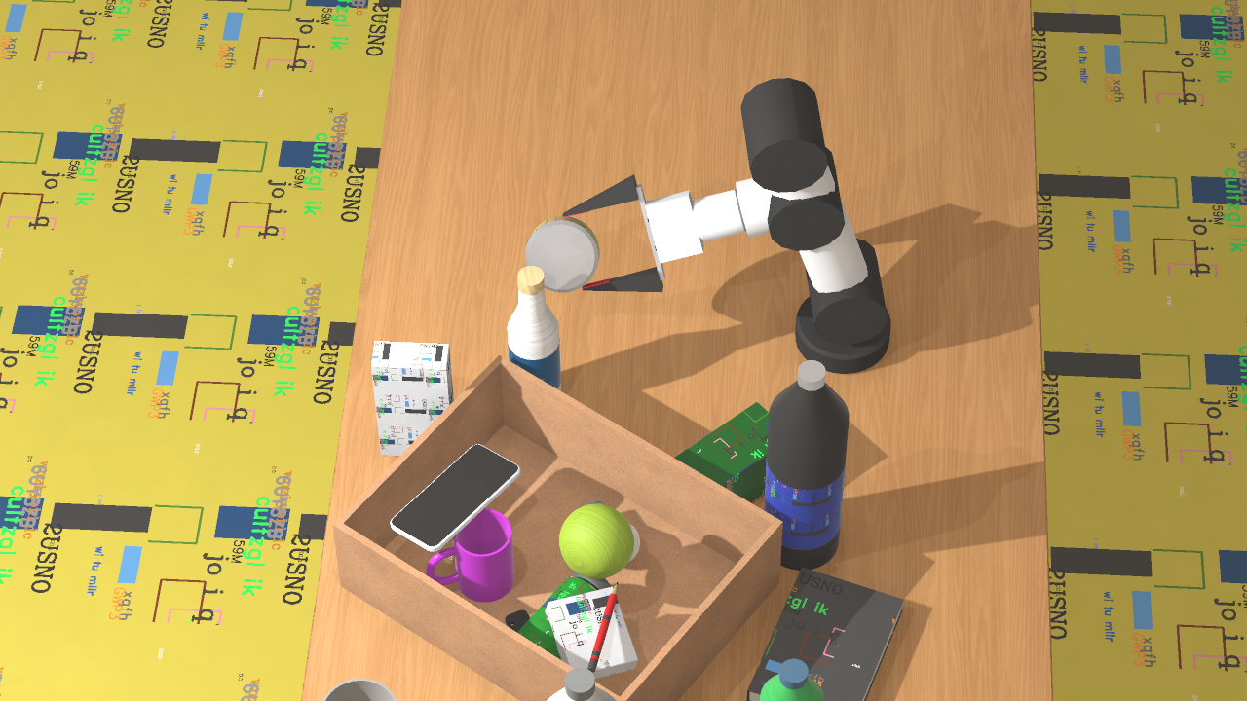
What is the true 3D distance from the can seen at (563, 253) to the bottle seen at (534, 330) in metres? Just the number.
0.10

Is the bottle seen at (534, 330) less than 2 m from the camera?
No.

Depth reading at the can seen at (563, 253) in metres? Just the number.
3.63

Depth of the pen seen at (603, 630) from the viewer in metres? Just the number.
3.44

